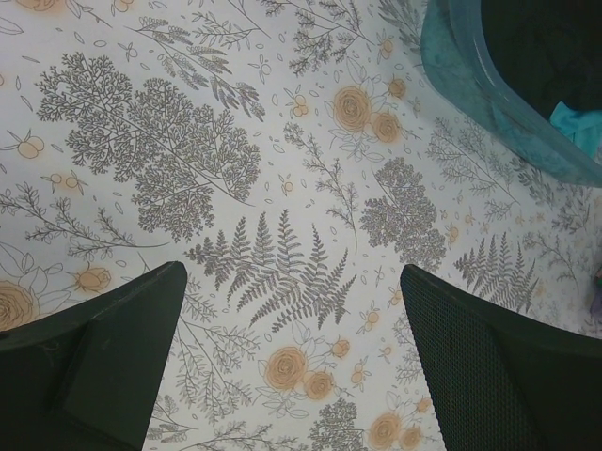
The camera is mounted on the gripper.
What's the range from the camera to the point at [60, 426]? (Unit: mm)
around 75 mm

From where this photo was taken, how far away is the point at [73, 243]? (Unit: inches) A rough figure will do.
around 10 in

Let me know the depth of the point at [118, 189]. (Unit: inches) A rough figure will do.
around 10 in

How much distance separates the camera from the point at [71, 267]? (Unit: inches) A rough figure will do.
around 10 in

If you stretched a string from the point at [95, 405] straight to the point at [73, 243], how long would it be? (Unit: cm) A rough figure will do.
around 19 cm

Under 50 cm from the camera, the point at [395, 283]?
yes

